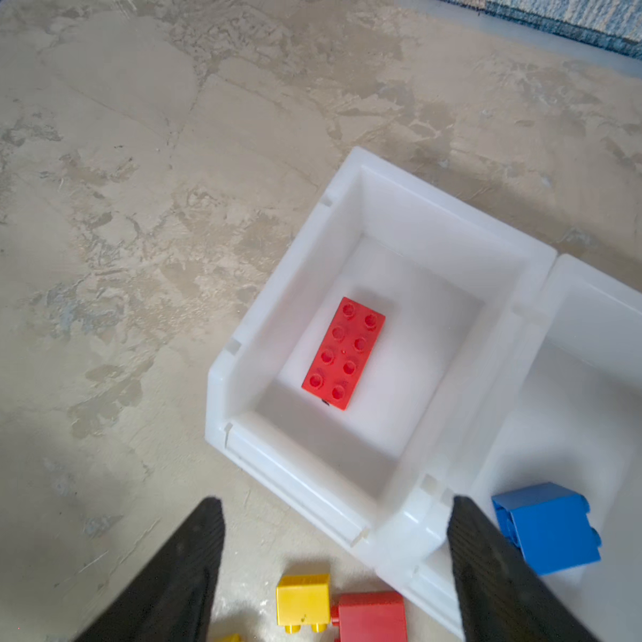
Prompt: Is the square yellow brick located at column 301, row 594 within a radius of 0.07 meters around the gripper fingertips?
Response: No.

